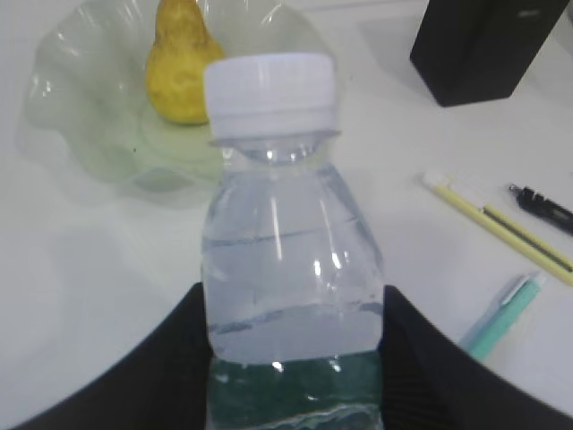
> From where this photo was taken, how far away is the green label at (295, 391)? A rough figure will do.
around 10 centimeters
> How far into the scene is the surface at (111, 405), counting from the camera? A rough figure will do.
around 7 centimeters
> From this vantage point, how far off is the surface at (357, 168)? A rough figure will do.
around 35 centimeters
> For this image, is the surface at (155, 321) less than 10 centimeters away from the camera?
no
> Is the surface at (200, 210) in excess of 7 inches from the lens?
yes
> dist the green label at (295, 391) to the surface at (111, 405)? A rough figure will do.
around 5 centimeters
